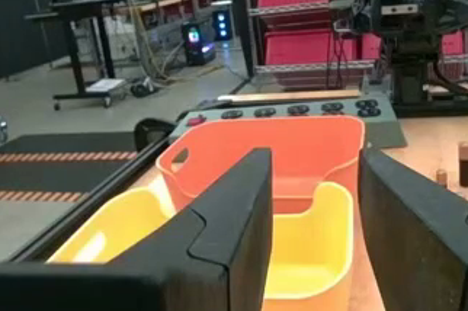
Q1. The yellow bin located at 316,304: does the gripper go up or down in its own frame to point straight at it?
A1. You'd move down.

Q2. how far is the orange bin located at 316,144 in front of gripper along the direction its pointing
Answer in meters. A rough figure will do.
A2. That'd be 0.40 meters.

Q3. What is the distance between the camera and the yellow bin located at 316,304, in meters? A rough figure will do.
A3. It's roughly 0.26 meters from the lens.

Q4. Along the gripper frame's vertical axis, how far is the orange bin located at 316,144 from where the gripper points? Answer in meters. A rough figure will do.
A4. Go 0.20 meters down.

